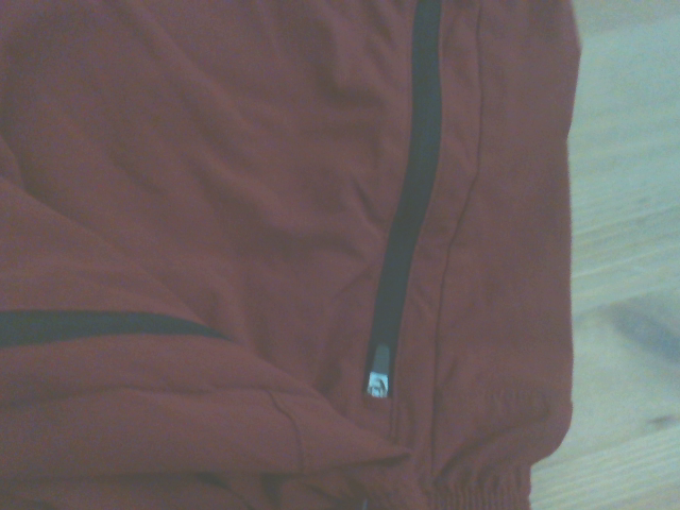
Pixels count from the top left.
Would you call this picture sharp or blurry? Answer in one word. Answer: Blurry
The spot at column 255, row 215 is how far from the camera? (in mm) Tell me briefly. Answer: Around 215 mm.
Checking: how far is the spot at column 478, row 58 from my camera right now? (in mm) Tell me briefly. Answer: Looks like 241 mm.
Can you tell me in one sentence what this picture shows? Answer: A reddish piece of fabric, likely a garment, with dark zippers and a gathered edge lies on a light wooden surface.
Depth reading at the dark pocket zipper at pixel column 408, row 201? (in mm) Tell me briefly. Answer: It's 224 mm away.
